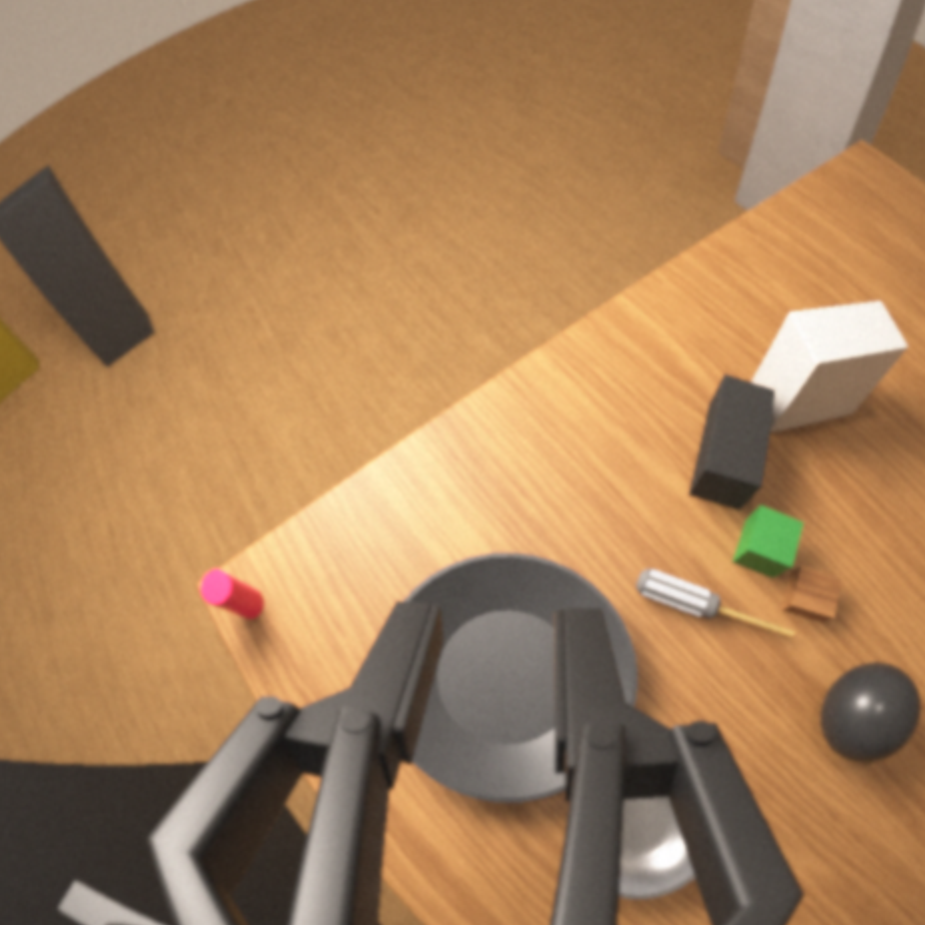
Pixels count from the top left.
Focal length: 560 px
Q1. Would the gripper still be short of the block at (768, 542) after advancing 90 millimeters in the direction it points?
[1] No
[2] Yes
A1. [2] Yes

Q2. remaining fingertip advance to the box at (734, 444)?
[1] 50 millimeters
[2] 109 millimeters
[3] 238 millimeters
A2. [3] 238 millimeters

Q3. lateral delta fingertips to the block at (812, 594)
[1] 184 millimeters to the right
[2] 184 millimeters to the left
A3. [1] 184 millimeters to the right

